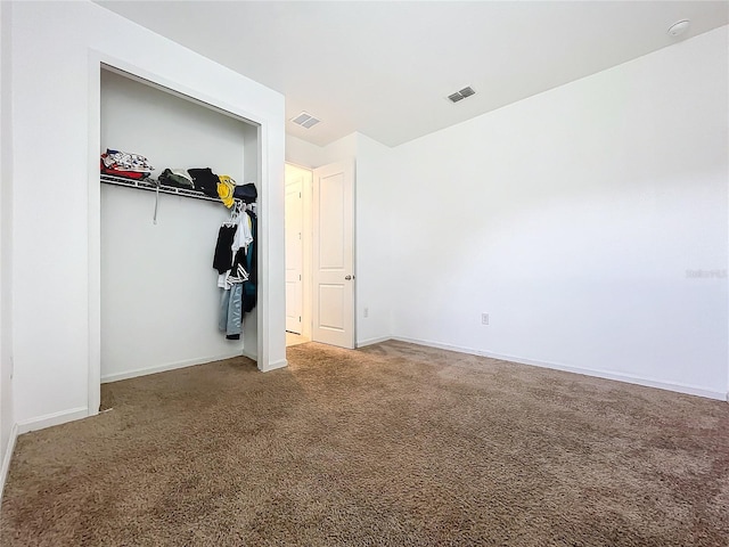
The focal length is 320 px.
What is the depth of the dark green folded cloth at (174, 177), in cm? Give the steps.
Endpoints: (157, 179), (193, 183)
Actual size: about 31.8 cm
Size in pixels = sqrt((193 - 157)^2 + (183 - 179)^2) = 36 px
Distance from the camera = focal length * actual size / size in pixels = 320 * 31.8 / 36 = 282.7 cm
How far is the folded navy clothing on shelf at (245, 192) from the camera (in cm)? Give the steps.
Endpoints: (232, 194), (257, 194)
Actual size: about 24.4 cm
Size in pixels = 257 - 232 = 25 px
Distance from the camera = focal length * actual size / size in pixels = 320 * 24.4 / 25 = 312.3 cm
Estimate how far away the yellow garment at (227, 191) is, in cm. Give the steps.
Endpoints: (228, 175), (226, 207)
Actual size: about 30.7 cm
Size in pixels = sqrt((228 - 226)^2 + (207 - 175)^2) = 32 px
Distance from the camera = focal length * actual size / size in pixels = 320 * 30.7 / 32 = 307.0 cm
